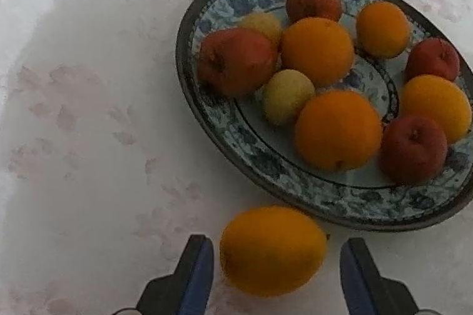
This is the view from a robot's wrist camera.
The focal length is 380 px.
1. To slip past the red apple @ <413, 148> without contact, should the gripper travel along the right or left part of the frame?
left
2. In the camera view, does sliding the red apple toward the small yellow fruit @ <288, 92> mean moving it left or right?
left
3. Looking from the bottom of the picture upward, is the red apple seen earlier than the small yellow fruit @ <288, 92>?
yes
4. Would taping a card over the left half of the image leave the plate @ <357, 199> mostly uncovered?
yes
